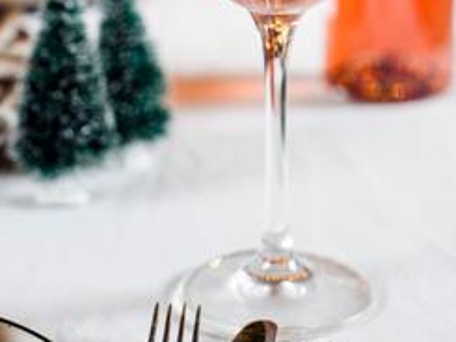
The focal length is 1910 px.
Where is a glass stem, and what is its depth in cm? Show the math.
Position in the image: (276, 160)
Endpoints: (274, 17), (278, 283)
Span in the image = sqrt((278 - 274)^2 + (283 - 17)^2) = 266 px
Physical span: about 9.8 cm
Depth = focal length * physical span / span in the image = 1910 * 9.8 / 266 = 70.4 cm
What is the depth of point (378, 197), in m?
0.77
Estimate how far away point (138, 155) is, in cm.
80.0
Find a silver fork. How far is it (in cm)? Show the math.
Position in the image: (168, 326)
Endpoints: (151, 326), (200, 326)
Span in the image = 200 - 151 = 49 px
Physical span: about 1.6 cm
Depth = focal length * physical span / span in the image = 1910 * 1.6 / 49 = 62.4 cm
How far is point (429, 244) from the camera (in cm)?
72.7
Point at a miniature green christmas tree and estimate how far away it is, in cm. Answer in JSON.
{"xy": [64, 90], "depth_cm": 77.1}
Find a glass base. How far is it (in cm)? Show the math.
Position in the image: (272, 300)
Endpoints: (170, 294), (373, 300)
Span in the image = sqrt((373 - 170)^2 + (300 - 294)^2) = 203 px
Physical span: about 7.3 cm
Depth = focal length * physical span / span in the image = 1910 * 7.3 / 203 = 68.7 cm
